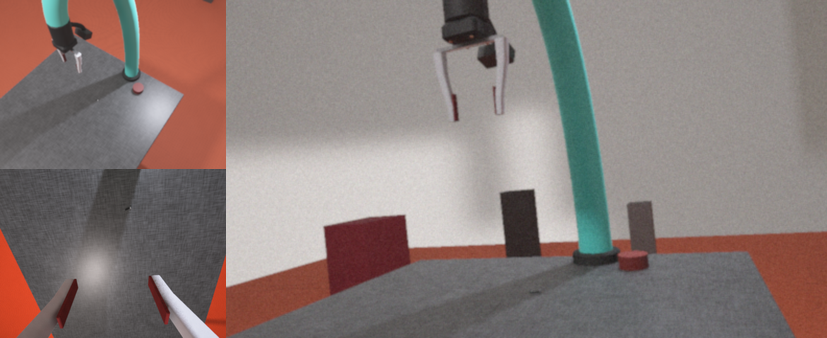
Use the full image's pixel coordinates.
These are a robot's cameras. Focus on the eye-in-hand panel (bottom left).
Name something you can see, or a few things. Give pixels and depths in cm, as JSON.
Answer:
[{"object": "bolt", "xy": [129, 208], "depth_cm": 32.8}]

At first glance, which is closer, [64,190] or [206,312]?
[64,190]

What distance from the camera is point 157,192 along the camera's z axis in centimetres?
31.6

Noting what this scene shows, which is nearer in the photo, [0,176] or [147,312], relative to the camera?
[0,176]

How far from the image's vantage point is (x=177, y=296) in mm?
462

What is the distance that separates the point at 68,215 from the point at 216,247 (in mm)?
459

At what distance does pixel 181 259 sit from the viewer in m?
0.398

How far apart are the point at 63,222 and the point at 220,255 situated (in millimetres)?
502

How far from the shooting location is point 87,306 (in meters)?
0.483

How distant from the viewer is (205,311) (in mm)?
495

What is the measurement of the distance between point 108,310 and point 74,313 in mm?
138

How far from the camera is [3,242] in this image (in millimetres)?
1143

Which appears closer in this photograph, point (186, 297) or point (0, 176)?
point (0, 176)

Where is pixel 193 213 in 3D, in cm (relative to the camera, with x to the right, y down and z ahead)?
(22.3, -11.3, 33.8)

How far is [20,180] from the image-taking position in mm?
304

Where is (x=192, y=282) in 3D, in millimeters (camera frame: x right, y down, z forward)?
(287, 105, 436)

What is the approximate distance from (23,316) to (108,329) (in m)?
1.596

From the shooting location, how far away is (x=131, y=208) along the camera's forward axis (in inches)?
13.11
